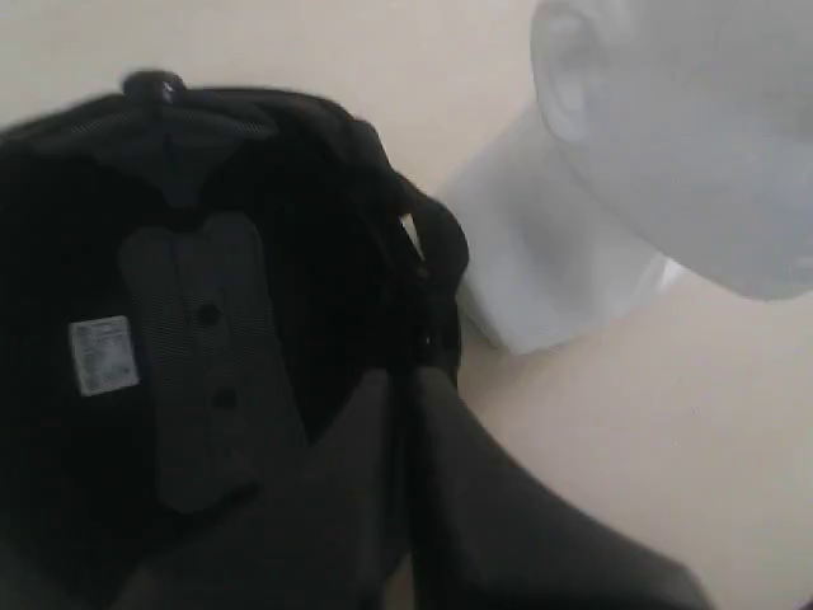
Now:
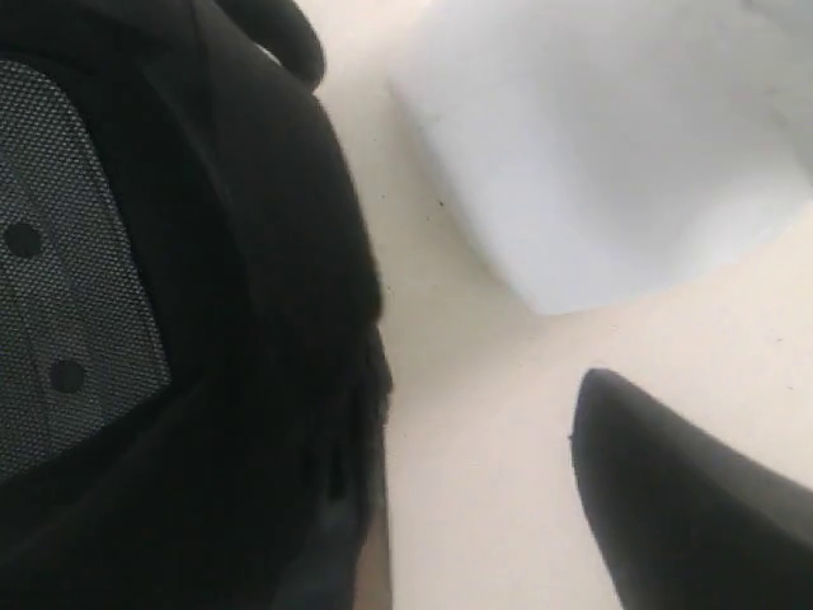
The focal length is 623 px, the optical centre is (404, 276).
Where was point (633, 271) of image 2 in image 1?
[570, 316]
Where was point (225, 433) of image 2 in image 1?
on the gripper
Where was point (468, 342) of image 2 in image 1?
[479, 395]
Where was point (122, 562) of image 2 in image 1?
on the gripper
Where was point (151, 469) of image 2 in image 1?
on the gripper
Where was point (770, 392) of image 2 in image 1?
[685, 418]
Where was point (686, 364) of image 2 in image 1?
[626, 402]
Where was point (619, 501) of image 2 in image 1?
on the gripper
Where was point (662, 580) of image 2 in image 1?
on the gripper
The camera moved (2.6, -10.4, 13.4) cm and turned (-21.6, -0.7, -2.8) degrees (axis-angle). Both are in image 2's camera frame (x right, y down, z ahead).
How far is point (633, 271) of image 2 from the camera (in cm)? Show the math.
Match in image 1: (570, 316)
Lens distortion: small
With the camera's turn undone = (570, 316) rotated by (21.6, 0.7, 2.8) degrees = (590, 83)
Parallax in y = 83 - 271 = -188 px
Pixels from centre = 83 - 276 = -193 px
Depth = (focal length × move down - pixels from centre × move ahead) / parallax = (623 × (-10.4) - (-193) × 13.4) / (-188) = (-6479.2 - (-2586.2)) / (-188) = -3893 / (-188) = 20.7 cm
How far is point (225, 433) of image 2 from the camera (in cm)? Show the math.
Match in image 1: it moves with the camera, so can't triangulate
Estimated depth ≈ 11.0 cm
